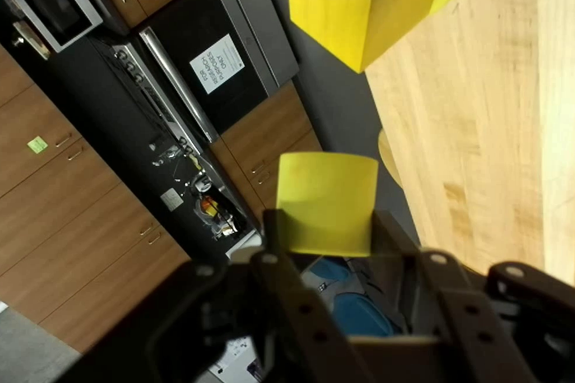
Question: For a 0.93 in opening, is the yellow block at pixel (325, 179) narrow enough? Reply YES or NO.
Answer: NO

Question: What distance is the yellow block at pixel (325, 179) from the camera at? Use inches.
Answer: about 6.1 in

